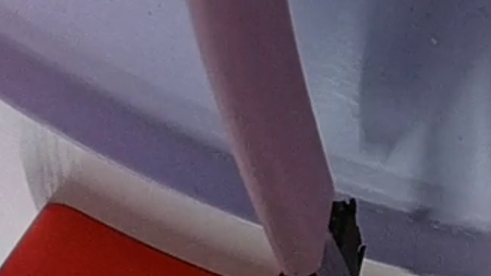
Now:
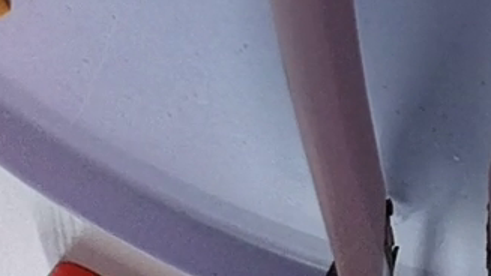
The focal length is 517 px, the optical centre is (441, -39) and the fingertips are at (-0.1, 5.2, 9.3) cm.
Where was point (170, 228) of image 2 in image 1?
[153, 142]
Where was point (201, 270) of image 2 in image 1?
[183, 185]
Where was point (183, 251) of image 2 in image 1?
[165, 167]
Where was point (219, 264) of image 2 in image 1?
[199, 179]
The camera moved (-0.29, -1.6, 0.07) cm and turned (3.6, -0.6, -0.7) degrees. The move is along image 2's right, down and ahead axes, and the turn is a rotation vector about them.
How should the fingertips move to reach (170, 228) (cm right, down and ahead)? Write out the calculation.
Match in image 1: (153, 142)
Lens distortion: too large to triangulate
Depth ~ 10.4 cm
Right of the camera ~ -6.7 cm
Down from the camera ~ 6.6 cm
From the fingertips = (right, down, depth) - fingertips = (-6.7, 6.6, 10.4) - (-0.1, 5.2, 9.3) = (-6.6, 1.4, 1.1) cm
Between the fingers? no
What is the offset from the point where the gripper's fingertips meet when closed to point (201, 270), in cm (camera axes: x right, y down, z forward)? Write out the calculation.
Match in image 1: (183, 185)
Lens distortion: too large to triangulate
Depth ~ 9.9 cm
Right of the camera ~ -5.7 cm
Down from the camera ~ 7.4 cm
From the fingertips = (right, down, depth) - fingertips = (-5.7, 7.4, 9.9) - (-0.1, 5.2, 9.3) = (-5.6, 2.2, 0.6) cm
Between the fingers? no
